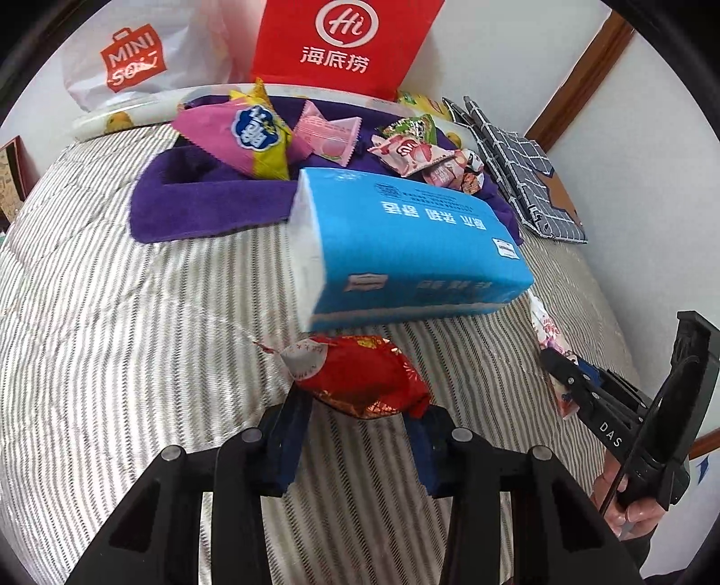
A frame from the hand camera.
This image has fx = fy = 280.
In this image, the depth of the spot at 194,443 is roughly 107 millimeters.
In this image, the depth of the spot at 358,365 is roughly 88 millimeters.
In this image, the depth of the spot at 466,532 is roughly 41 millimeters.
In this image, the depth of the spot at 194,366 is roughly 125 millimeters.
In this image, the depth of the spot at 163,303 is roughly 137 millimeters.
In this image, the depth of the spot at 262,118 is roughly 153 millimeters.
